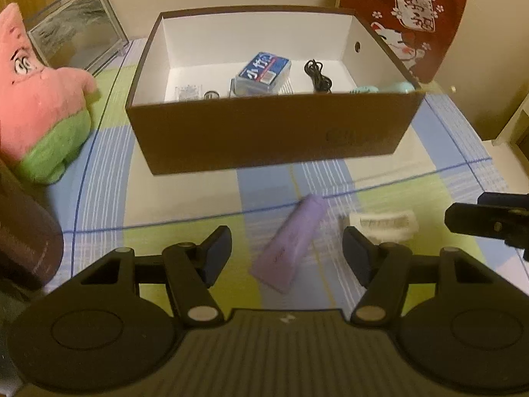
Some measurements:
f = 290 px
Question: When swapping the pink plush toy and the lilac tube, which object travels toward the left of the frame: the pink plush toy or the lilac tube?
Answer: the lilac tube

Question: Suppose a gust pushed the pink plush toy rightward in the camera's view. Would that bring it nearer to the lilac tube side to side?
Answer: yes

